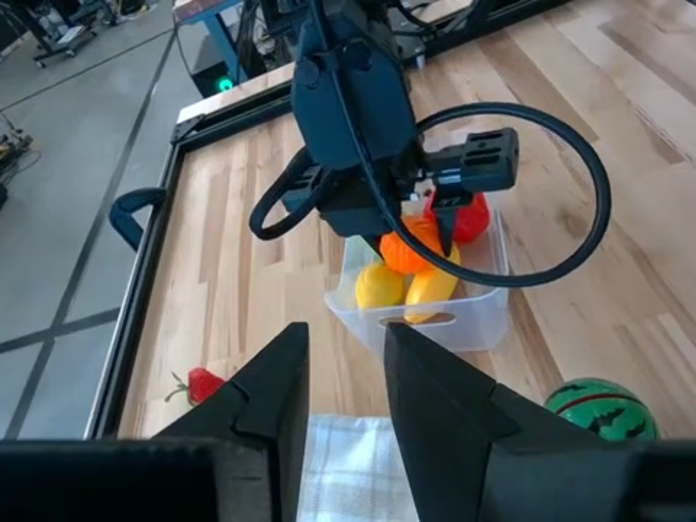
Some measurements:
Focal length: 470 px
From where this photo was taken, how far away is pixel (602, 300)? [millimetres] 380 mm
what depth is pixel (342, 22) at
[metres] 0.241 m
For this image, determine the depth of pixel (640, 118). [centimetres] 49.8 cm
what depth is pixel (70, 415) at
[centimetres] 165.9 cm
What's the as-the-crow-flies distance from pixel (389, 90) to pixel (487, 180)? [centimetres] 9.0 cm
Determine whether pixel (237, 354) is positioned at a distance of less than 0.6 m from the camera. Yes
